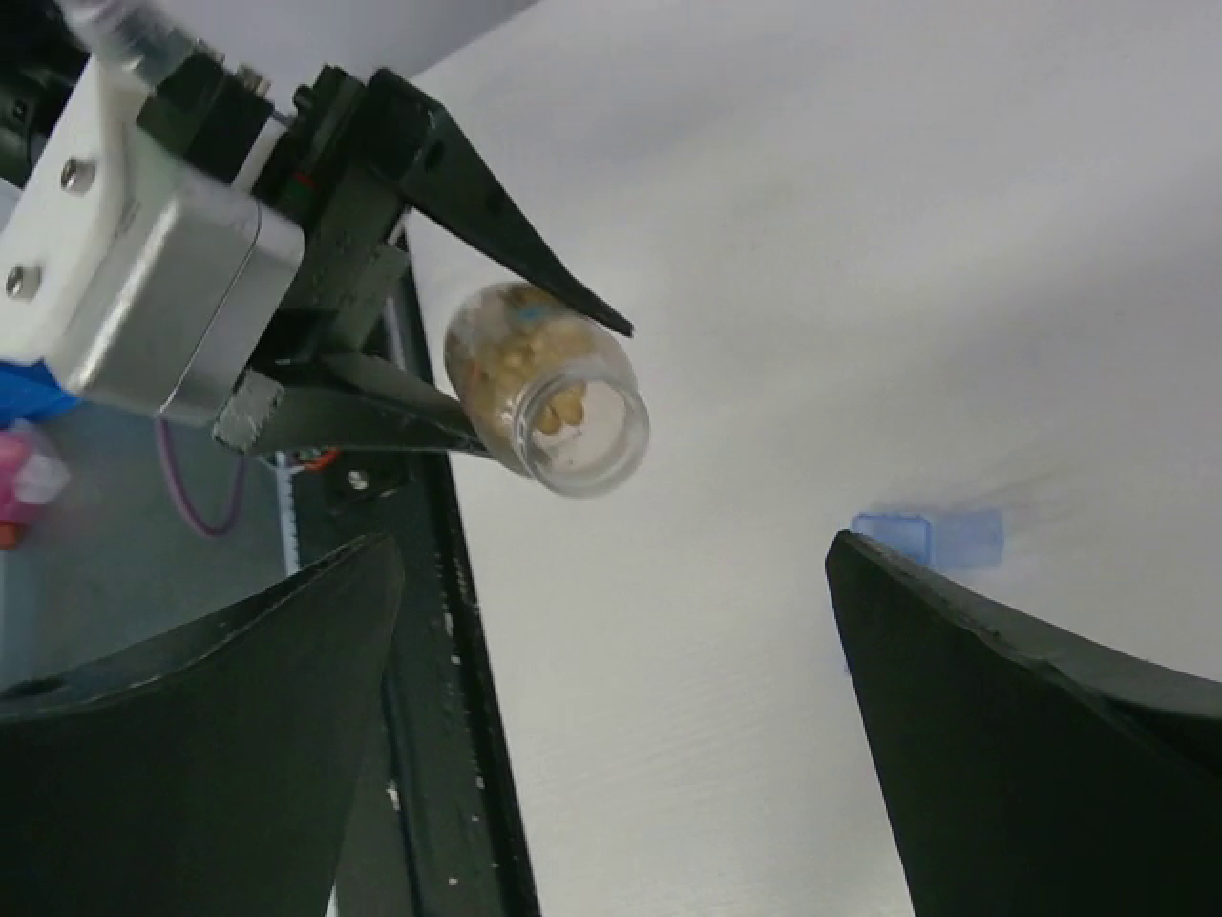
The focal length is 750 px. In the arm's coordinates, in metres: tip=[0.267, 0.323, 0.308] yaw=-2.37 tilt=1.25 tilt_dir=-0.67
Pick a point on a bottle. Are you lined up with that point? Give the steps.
Bottle: pixel (541, 377)
Spot straight below the gripper: (814, 656)
Error right in the picture ~ -0.031 m
Error up in the picture ~ 0.054 m
Picture right, in the arm's axes = (cos(yaw), sin(yaw)) = (cos(-2.37), sin(-2.37)) = (-0.717, -0.697)
Picture up, in the arm's axes = (-sin(yaw), cos(yaw)) = (0.697, -0.717)
Move = error right * picture right + error up * picture up = -0.031 * (-0.717, -0.697) + 0.054 * (0.697, -0.717) = (0.060, -0.017) m
Target = tip + move = (0.267, 0.323) + (0.060, -0.017) = (0.327, 0.306) m
Distance to move = sqrt(0.060**2 + (-0.017)**2) = 0.062 m
Lined up (within 0.02 m)? 0.062 >= 0.02, so no
